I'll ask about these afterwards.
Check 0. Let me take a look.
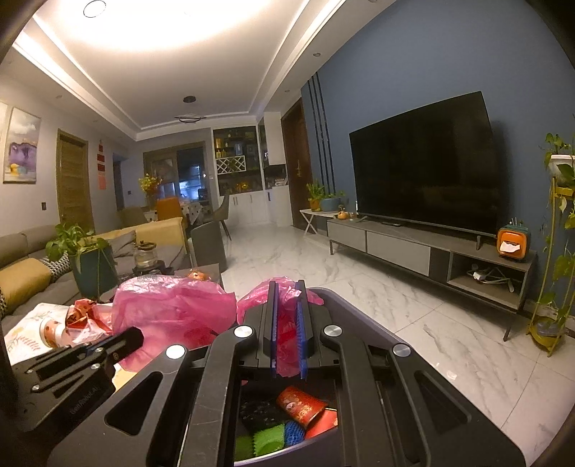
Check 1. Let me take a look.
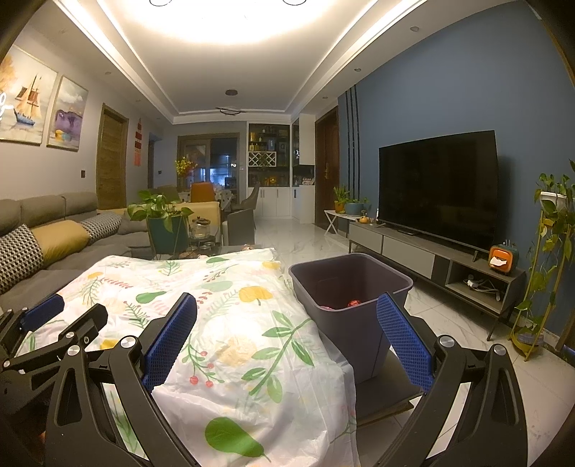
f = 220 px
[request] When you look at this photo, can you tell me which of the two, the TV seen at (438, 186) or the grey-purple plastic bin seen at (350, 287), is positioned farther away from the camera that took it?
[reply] the TV
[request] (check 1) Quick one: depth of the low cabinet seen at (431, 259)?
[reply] about 1.32 m
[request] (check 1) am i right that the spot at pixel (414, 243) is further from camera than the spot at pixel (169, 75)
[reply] no
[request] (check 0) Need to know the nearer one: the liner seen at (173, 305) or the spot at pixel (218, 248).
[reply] the liner seen at (173, 305)
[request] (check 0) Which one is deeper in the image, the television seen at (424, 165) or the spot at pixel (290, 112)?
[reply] the spot at pixel (290, 112)
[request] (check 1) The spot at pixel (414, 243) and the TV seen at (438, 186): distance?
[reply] about 0.52 m
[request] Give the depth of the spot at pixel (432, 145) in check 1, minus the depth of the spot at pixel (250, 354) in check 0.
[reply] 1.39 m
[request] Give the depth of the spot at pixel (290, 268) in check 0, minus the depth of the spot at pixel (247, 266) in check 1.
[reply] 1.55 m
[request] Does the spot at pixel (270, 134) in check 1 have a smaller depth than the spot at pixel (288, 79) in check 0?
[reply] no
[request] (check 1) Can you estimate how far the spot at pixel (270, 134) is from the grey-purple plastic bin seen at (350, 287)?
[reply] about 5.00 m
